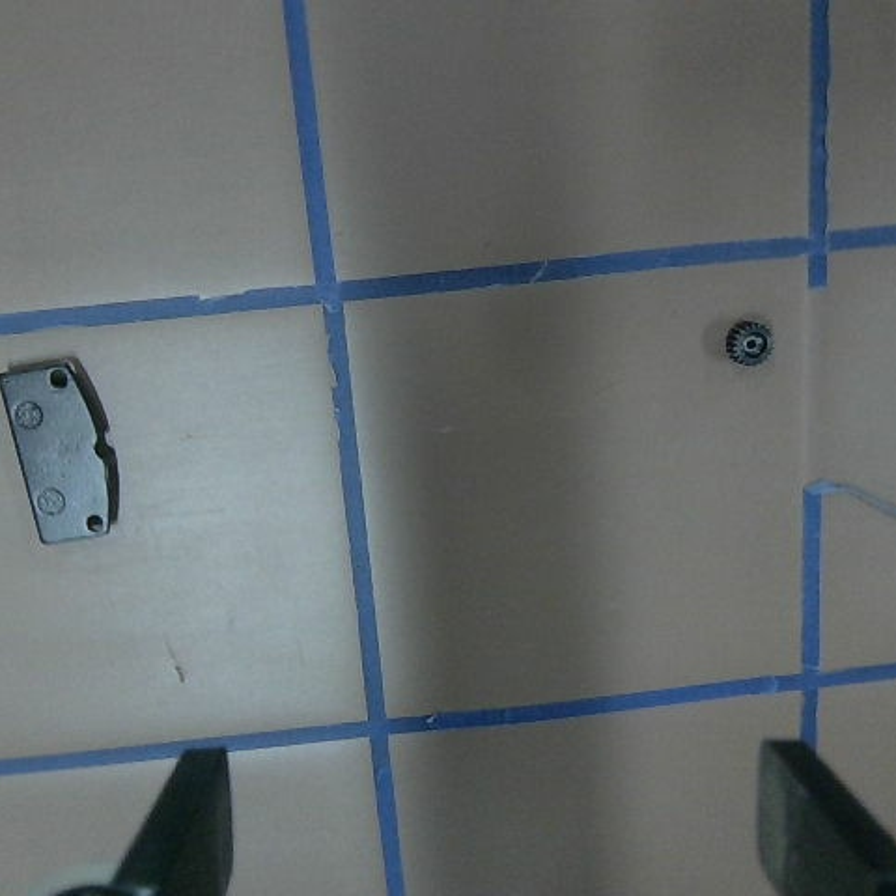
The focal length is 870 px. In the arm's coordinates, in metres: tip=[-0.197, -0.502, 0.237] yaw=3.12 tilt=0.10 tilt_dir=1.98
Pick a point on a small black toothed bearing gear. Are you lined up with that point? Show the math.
Small black toothed bearing gear: at (749, 340)
Going straight down, the gripper lands at: (423, 447)
Gap right in the picture ≈ 0.164 m
Gap up in the picture ≈ 0.051 m
Picture right, in the arm's axes = (cos(yaw), sin(yaw)) = (cos(3.12), sin(3.12)) = (-1.000, 0.022)
Picture up, in the arm's axes = (-sin(yaw), cos(yaw)) = (-0.022, -1.000)
Move = gap right * picture right + gap up * picture up = 0.164 * (-1.000, 0.022) + 0.051 * (-0.022, -1.000) = (-0.165, -0.047) m
Target = tip + move = (-0.197, -0.502) + (-0.165, -0.047) = (-0.362, -0.549) m
Distance to move = sqrt((-0.165)^2 + (-0.047)^2) = 0.172 m
Lined up (within 0.02 m)? 0.172 >= 0.02, so no
